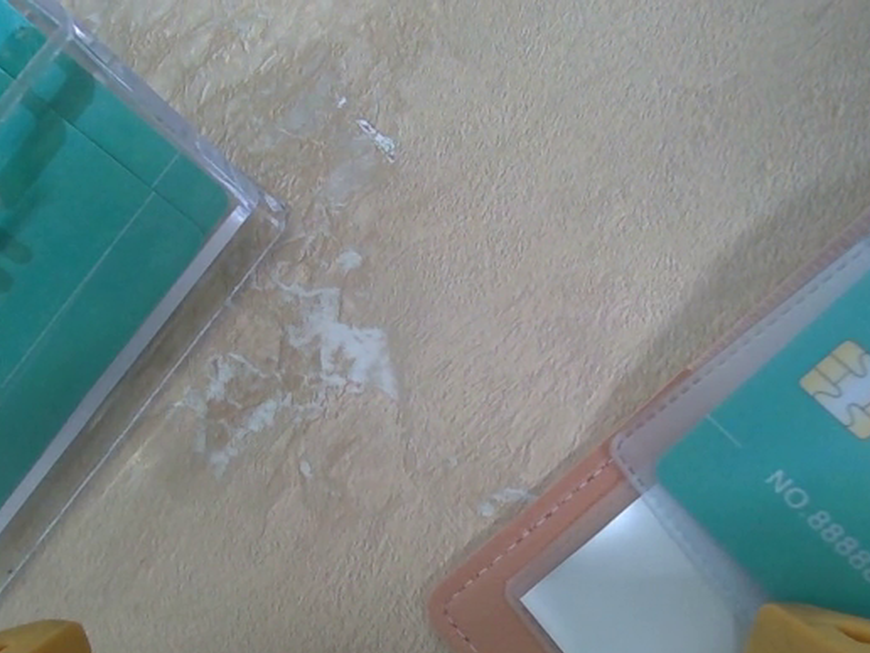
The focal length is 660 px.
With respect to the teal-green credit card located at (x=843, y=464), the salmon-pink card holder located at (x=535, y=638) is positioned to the left in the frame.
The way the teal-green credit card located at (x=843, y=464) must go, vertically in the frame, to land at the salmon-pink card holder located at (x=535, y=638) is down.
